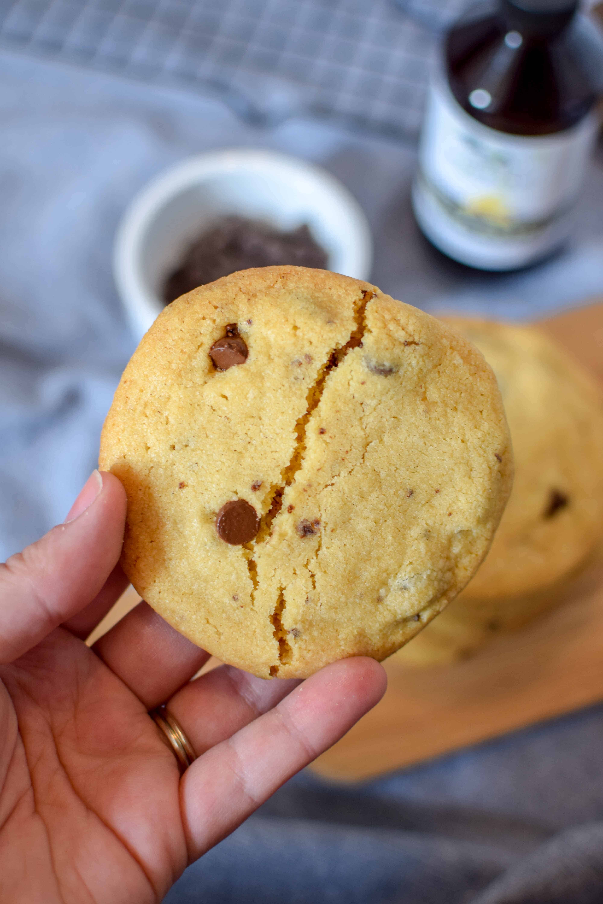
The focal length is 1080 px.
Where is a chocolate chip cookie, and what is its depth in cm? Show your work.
Position in the image: (303, 469)
Opposite edges: (259, 270), (346, 653)
Span in pixels = sqrt((346 - 259)^2 + (653 - 270)^2) = 393 px
Physical span: about 9.2 cm
Depth = focal length * physical span / span in pixels = 1080 * 9.2 / 393 = 25.3 cm
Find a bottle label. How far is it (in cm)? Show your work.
Position in the image: (499, 170)
Opposite edges: (419, 148), (579, 190)
Span in pixels = sqrt((579 - 419)^2 + (190 - 148)^2) = 165 px
Physical span: about 5.4 cm
Depth = focal length * physical span / span in pixels = 1080 * 5.4 / 165 = 35.3 cm
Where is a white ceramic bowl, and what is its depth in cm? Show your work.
Position in the image: (221, 197)
Opposite edges: (115, 242), (350, 193)
Span in pixels = sqrt((350 - 115)^2 + (242 - 193)^2) = 240 px
Physical span: about 8.3 cm
Depth = focal length * physical span / span in pixels = 1080 * 8.3 / 240 = 37.4 cm
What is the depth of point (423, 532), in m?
0.253
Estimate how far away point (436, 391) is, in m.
0.253
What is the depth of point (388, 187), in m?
0.425
